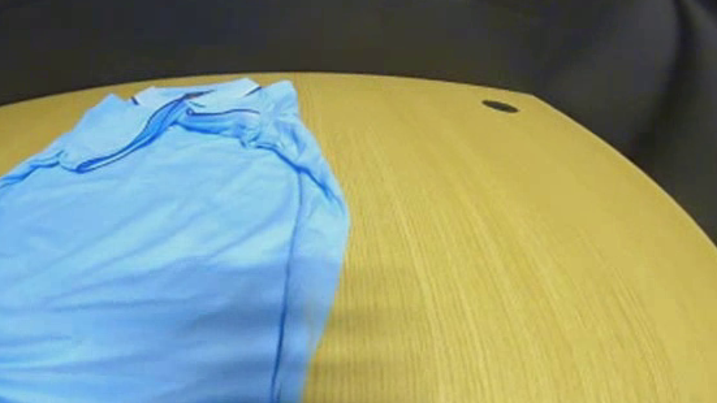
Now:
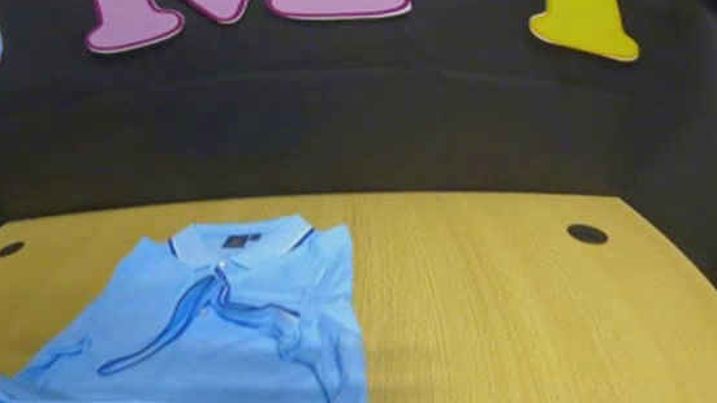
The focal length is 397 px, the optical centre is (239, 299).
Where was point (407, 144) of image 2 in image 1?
[344, 36]
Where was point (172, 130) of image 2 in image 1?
[141, 18]
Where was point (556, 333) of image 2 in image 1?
[477, 157]
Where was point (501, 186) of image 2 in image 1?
[426, 77]
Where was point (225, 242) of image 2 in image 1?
[184, 97]
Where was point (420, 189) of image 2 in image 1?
[353, 73]
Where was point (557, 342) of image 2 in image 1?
[480, 161]
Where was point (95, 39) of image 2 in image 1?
out of view
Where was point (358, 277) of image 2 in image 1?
[302, 114]
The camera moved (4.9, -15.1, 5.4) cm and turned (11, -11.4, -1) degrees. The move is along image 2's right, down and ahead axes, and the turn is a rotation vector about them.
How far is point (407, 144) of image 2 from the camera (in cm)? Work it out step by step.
In image 1: (344, 36)
Lens distortion: too large to triangulate
Depth: about 47.1 cm
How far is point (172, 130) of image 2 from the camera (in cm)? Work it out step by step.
In image 1: (141, 18)
Lens distortion: too large to triangulate
Depth: about 51.9 cm
